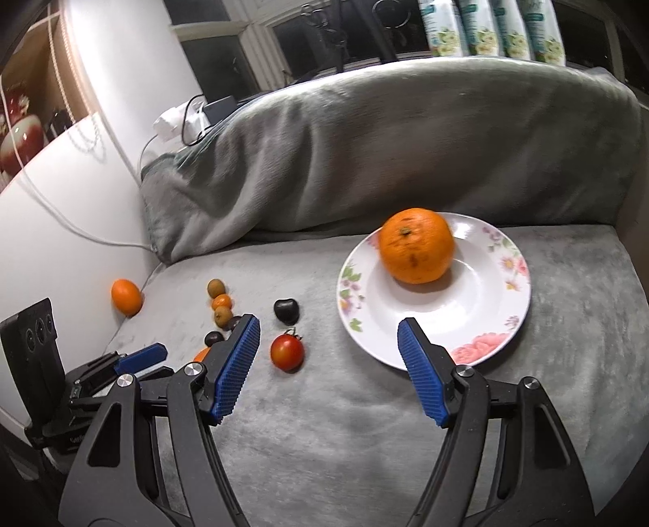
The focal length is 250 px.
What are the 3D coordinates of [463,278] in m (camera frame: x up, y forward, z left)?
(-0.022, 0.222, -0.135)

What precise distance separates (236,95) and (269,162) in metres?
0.787

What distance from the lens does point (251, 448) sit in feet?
0.538

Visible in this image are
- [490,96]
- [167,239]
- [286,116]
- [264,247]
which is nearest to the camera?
[490,96]

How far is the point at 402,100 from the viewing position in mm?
199

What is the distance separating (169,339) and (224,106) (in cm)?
39.3

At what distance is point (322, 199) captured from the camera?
298 millimetres

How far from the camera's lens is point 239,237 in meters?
0.386

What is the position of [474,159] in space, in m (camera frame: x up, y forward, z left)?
(0.100, 0.214, -0.154)

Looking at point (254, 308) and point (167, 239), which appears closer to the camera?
point (254, 308)

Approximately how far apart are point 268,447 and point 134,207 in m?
0.535

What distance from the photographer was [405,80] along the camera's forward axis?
0.184m

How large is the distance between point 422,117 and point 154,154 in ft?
1.843

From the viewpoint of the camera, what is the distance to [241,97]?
81.9cm

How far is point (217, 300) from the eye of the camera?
0.299 metres

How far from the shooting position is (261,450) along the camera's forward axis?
16.1 centimetres

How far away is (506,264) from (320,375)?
0.201m

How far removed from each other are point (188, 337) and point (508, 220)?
44.1 cm

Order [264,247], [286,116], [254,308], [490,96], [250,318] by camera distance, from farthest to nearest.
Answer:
[264,247]
[254,308]
[286,116]
[490,96]
[250,318]

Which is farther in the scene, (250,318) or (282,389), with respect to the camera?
(282,389)

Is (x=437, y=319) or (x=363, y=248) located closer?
(x=437, y=319)

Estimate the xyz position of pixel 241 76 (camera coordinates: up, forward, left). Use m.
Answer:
(0.743, 0.791, 0.350)

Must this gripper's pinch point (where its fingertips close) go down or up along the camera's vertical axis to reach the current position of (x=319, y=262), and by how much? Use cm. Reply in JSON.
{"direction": "up", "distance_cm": 2.8}

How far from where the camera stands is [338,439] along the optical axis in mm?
157

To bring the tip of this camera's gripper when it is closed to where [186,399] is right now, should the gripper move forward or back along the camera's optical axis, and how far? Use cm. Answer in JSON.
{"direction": "back", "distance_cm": 7.1}

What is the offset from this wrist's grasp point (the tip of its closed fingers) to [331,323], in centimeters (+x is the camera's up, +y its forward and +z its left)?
(-3.1, 11.6, -0.3)

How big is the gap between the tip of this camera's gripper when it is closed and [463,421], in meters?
0.088
